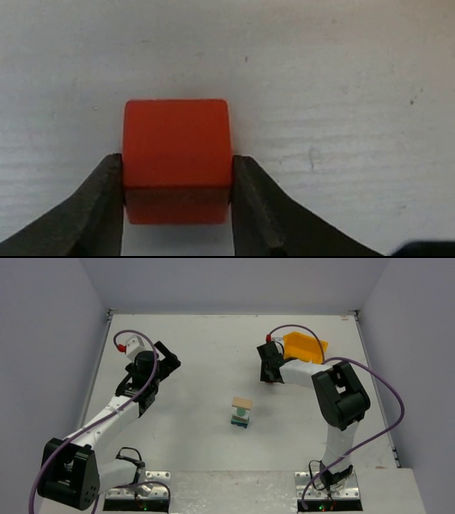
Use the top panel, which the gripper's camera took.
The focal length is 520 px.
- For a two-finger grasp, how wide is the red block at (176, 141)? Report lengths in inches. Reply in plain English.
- To fit around the red block at (176, 141), the fingers should spread 1.1 in.
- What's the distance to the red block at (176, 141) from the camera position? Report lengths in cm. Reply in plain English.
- Relative to the camera, the red block at (176, 141) sits at a depth of 13.9 cm.
